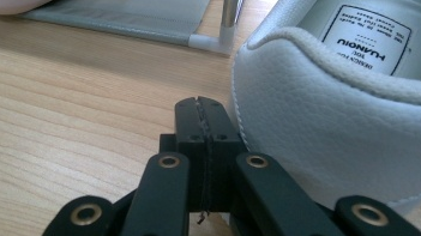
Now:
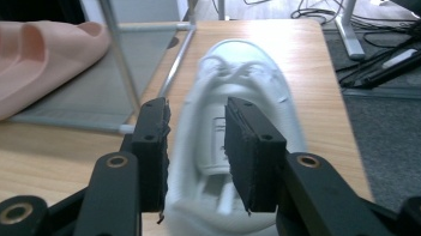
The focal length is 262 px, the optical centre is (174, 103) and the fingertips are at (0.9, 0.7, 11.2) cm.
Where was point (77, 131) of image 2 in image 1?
[125, 38]
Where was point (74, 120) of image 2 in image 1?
[120, 23]
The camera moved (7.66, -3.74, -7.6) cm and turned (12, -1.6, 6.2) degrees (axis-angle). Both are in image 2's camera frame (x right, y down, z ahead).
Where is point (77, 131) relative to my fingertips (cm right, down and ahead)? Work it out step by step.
Match in image 1: (125, 38)
Lens distortion: small
Corrected for the turn = (125, 38) rotated by (-12, 1.6, -6.2) degrees = (130, 99)
Shift in x = 130 - 77 = 53 px
Pixels from centre = 130 - 174 = -44 px
Depth = (focal length * move right - pixels from centre * move ahead) / shift = (262 * 7.66 - (-44) * (-7.6)) / 53 = (2006.92 - 334.4) / 53 = 1672.52 / 53 = 31.6 cm
Right of the camera = (x - centre x) * depth / focal length = (77 - 174) * 31.6 / 262 = -11.7 cm
Down from the camera = (y - centre y) * depth / focal length = (131 - 103) * 31.6 / 262 = 3.4 cm
Offset = (right, down, depth) - fingertips = (-11.7, 3.4, 31.6) - (0.9, 0.7, 11.2) = (-12.6, 2.7, 20.4) cm
Between the fingers? no
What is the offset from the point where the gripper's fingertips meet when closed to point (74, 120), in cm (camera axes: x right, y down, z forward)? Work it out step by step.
Match in image 1: (120, 23)
Lens distortion: small
Corrected for the turn = (120, 23) rotated by (-12, 1.6, -6.2) degrees = (124, 86)
Shift in x = 124 - 74 = 50 px
Pixels from centre = 124 - 174 = -50 px
Depth = (focal length * move right - pixels from centre * move ahead) / shift = (262 * 7.66 - (-50) * (-7.6)) / 50 = (2006.92 - 380) / 50 = 1626.92 / 50 = 32.5 cm
Right of the camera = (x - centre x) * depth / focal length = (74 - 174) * 32.5 / 262 = -12.4 cm
Down from the camera = (y - centre y) * depth / focal length = (120 - 103) * 32.5 / 262 = 2.1 cm
Offset = (right, down, depth) - fingertips = (-12.4, 2.1, 32.5) - (0.9, 0.7, 11.2) = (-13.3, 1.4, 21.3) cm
Between the fingers? no
